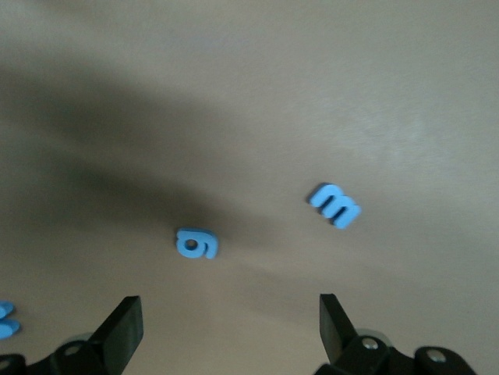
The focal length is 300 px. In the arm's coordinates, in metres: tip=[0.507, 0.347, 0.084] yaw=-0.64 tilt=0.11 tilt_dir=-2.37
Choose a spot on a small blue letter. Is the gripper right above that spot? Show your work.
Small blue letter: at (205, 245)
Where the gripper would land: (238, 236)
Error right in the picture ≈ -0.027 m
Error up in the picture ≈ -0.005 m
Picture right, in the arm's axes = (cos(yaw), sin(yaw)) = (cos(-0.64), sin(-0.64)) = (0.802, -0.597)
Picture up, in the arm's axes = (-sin(yaw), cos(yaw)) = (0.597, 0.802)
Move = error right × picture right + error up × picture up = -0.027 × (0.802, -0.597) + (-0.005) × (0.597, 0.802) = (-0.025, 0.012) m
Goal = tip + move = (0.507, 0.347) + (-0.025, 0.012) = (0.482, 0.359) m
Distance to move = √((-0.025)² + 0.012²) = 0.028 m
Lined up (within 0.02 m)? 0.028 ≥ 0.02, so no
